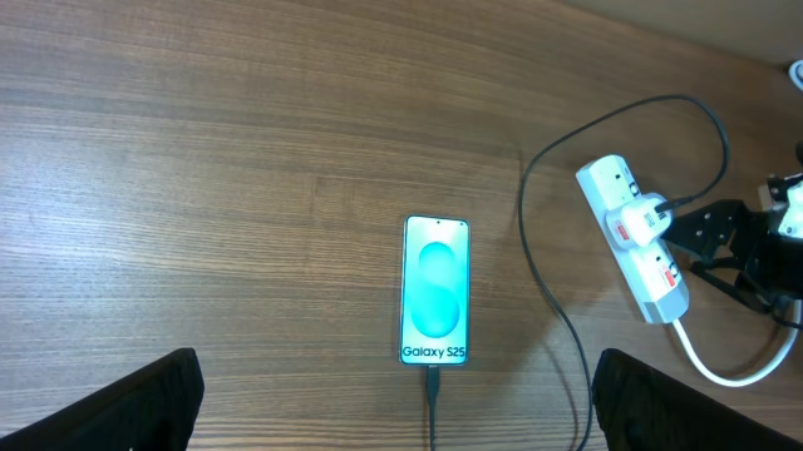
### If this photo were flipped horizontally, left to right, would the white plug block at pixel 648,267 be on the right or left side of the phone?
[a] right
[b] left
b

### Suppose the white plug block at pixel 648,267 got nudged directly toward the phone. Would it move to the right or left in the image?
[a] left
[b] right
a

